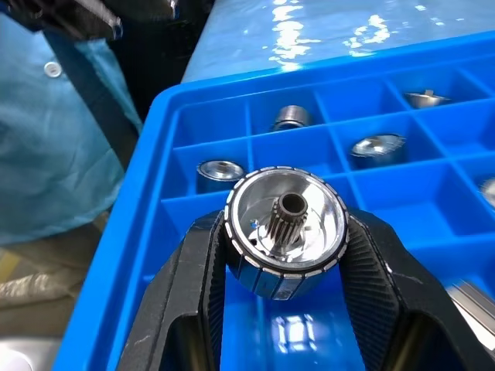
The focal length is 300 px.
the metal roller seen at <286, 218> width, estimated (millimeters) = 32
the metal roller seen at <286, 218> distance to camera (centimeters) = 7.7
